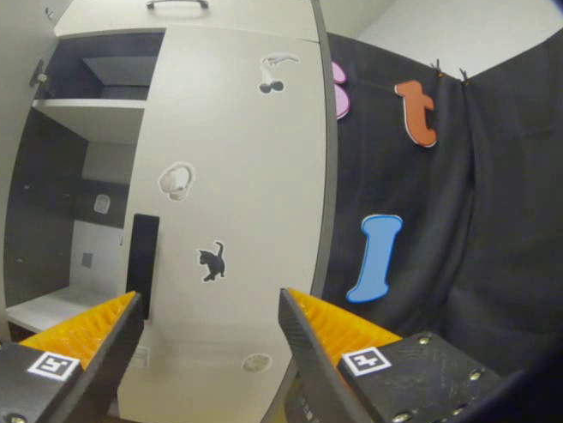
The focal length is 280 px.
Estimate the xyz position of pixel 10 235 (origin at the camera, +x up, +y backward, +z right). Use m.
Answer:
(-0.064, -0.271, -0.418)

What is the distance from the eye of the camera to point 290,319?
0.134m

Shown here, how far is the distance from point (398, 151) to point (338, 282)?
0.473 m

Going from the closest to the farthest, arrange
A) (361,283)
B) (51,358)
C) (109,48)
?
(51,358), (109,48), (361,283)

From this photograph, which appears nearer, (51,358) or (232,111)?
(51,358)

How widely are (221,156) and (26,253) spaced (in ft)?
1.361

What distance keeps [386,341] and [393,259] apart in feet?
2.548

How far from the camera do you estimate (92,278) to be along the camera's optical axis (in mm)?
548

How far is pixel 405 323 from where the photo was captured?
83.1 centimetres

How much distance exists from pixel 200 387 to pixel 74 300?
39.2cm

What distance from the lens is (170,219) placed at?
274 mm

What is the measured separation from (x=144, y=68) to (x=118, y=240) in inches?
18.34

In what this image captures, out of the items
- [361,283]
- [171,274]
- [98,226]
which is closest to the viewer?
[171,274]

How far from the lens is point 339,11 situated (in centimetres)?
132.4

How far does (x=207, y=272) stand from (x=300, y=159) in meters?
0.180

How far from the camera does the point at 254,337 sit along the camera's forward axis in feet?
0.976

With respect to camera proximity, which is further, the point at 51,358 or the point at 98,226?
the point at 98,226

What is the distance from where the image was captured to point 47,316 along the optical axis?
32.8 cm

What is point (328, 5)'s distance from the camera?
49.84 inches

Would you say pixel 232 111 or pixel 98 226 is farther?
pixel 98 226

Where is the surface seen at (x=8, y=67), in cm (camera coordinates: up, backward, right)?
(21.0, -16.6, -34.2)

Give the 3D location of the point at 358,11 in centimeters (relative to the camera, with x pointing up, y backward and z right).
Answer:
(142.0, -130.4, 63.9)

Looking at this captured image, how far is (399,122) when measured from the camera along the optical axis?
30.60 inches
